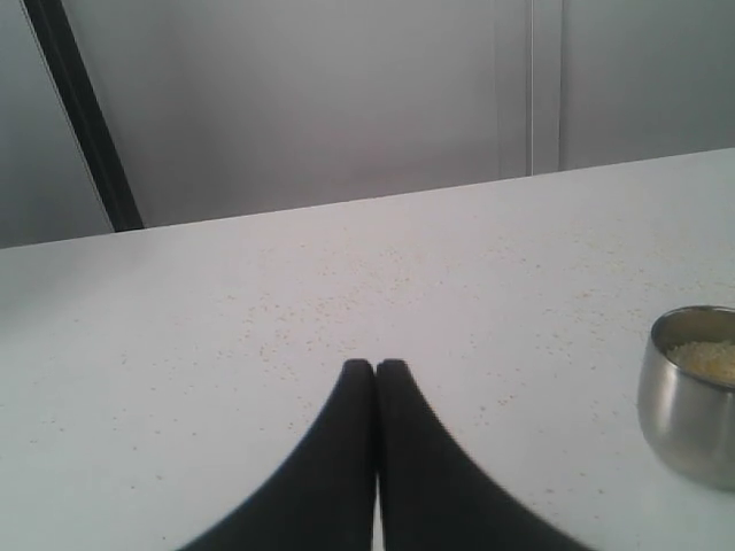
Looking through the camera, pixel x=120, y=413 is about 424 millimetres away.
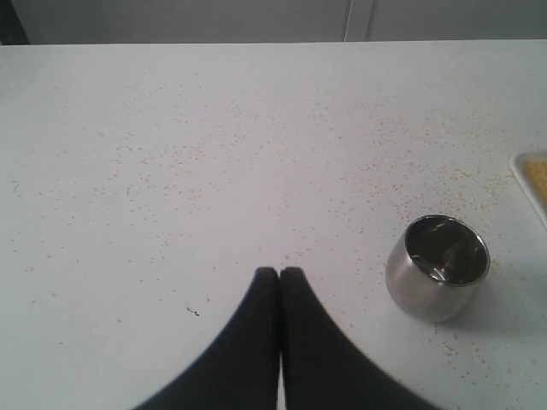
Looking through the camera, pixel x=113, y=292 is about 384 millimetres away.
